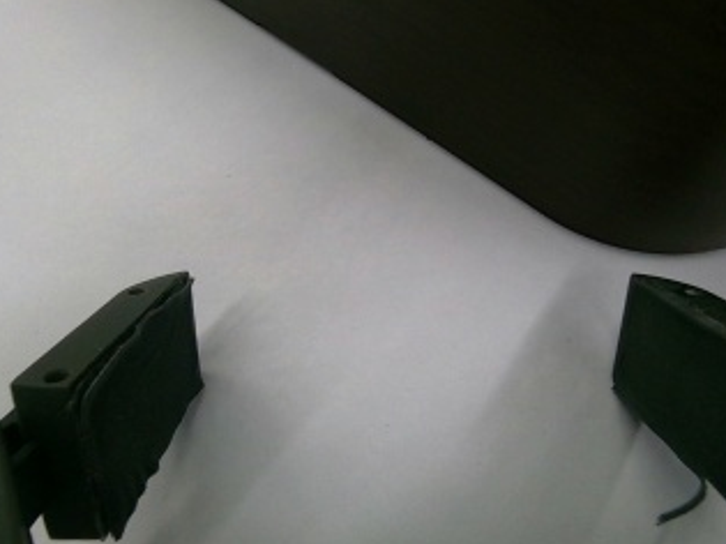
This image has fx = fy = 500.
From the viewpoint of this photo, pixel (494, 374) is 10.1 cm away.
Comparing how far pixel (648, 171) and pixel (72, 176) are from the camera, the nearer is pixel (648, 171).
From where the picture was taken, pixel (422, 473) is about 9.3 cm away.
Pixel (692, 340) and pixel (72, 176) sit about 13.7 cm from each other.
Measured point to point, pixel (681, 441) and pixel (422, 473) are 4.3 cm apart.
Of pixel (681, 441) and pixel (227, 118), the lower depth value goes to pixel (681, 441).
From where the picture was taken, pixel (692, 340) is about 7.2 cm away.
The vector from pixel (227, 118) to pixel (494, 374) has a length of 9.4 cm.
